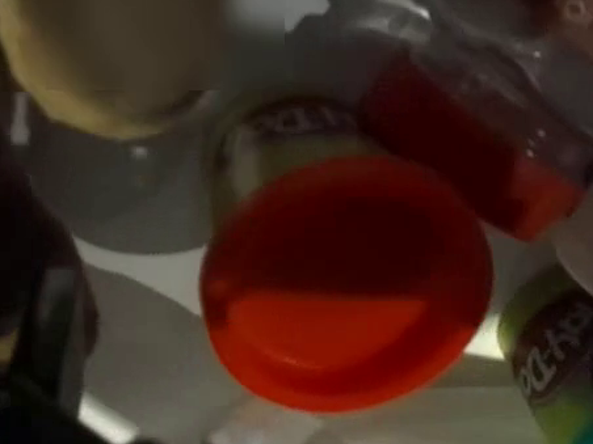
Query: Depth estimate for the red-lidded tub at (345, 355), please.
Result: The depth is 17.2 cm.
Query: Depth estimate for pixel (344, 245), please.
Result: The depth is 16.6 cm.
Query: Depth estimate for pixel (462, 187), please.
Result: The depth is 17.6 cm.
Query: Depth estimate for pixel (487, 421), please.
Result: The depth is 27.4 cm.
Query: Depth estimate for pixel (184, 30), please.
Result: The depth is 13.7 cm.
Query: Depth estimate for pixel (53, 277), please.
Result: The depth is 14.6 cm.
